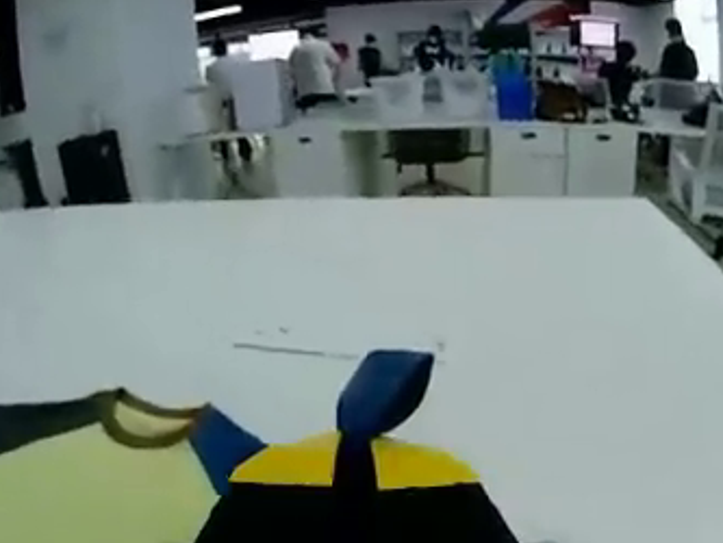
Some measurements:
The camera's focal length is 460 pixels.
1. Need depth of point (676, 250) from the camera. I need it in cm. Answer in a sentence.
The distance between the lens and point (676, 250) is 68.1 centimetres.
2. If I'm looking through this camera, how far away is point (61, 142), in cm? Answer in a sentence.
The distance between the lens and point (61, 142) is 240.9 centimetres.
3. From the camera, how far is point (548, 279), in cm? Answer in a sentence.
Point (548, 279) sits 65.3 centimetres from the camera.
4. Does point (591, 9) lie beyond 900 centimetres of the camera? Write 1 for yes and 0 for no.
0
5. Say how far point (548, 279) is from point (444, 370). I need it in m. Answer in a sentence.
The distance from point (548, 279) to point (444, 370) is 0.266 metres.
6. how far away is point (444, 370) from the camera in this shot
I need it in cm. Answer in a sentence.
Along the camera's viewing axis, point (444, 370) is 49.3 centimetres out.
